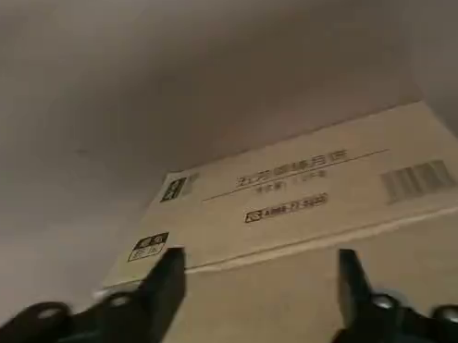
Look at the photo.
side-to-side offset of the box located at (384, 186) from fingertips
Report lengths in centimeters. A rough figure will do.
right 9 cm

How far does the TCP still need to travel forward to reach the level of the box (centimeters)? A rough figure will do.
~15 cm

